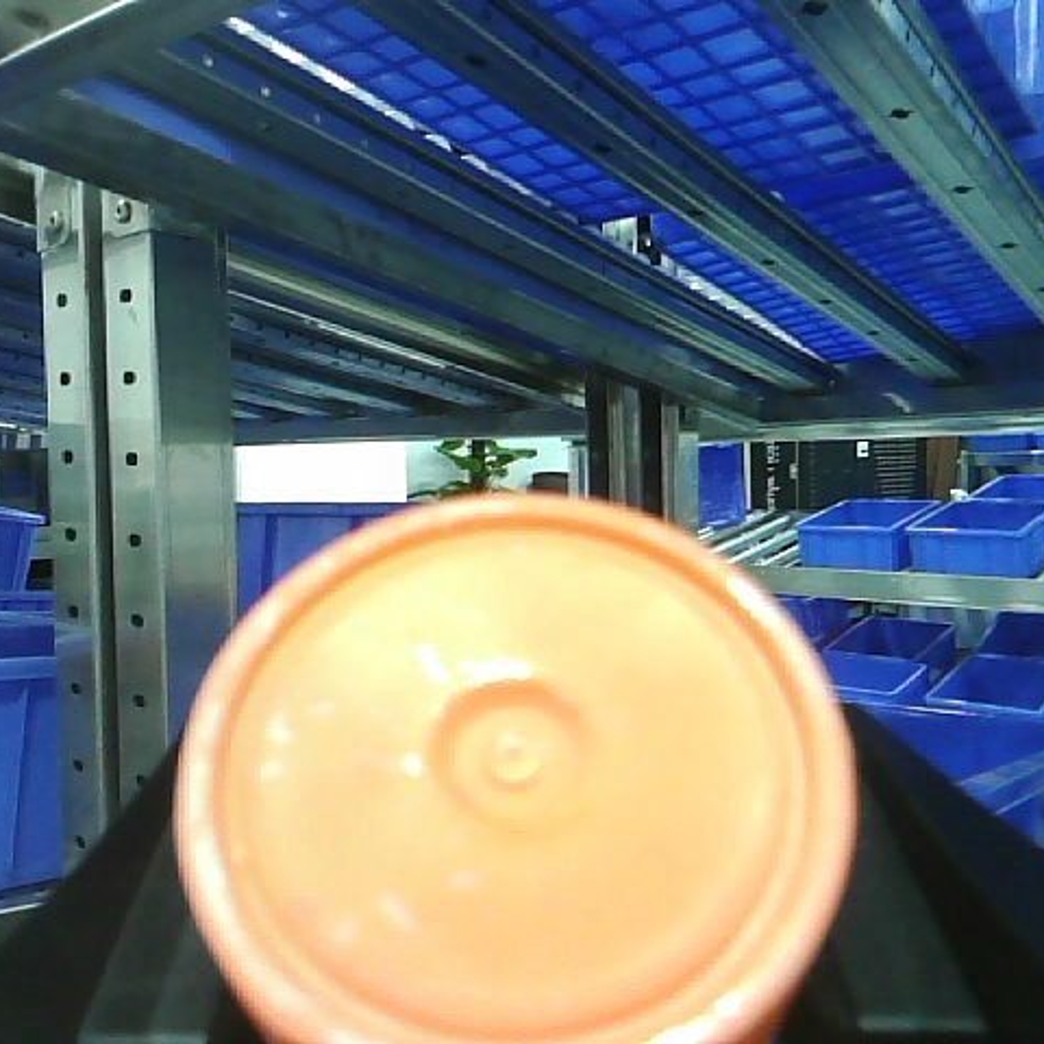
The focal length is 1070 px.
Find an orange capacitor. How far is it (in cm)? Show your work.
Pixel: (520, 784)
Edges: (181, 769), (853, 769)
Span in pixels = 853 - 181 = 672 px
Physical span ~ 5.0 cm
Depth = focal length * physical span / span in pixels = 1070 * 5.0 / 672 = 8.0 cm
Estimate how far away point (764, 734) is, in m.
0.081
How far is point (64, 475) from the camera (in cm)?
64.9
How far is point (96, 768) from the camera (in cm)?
63.7
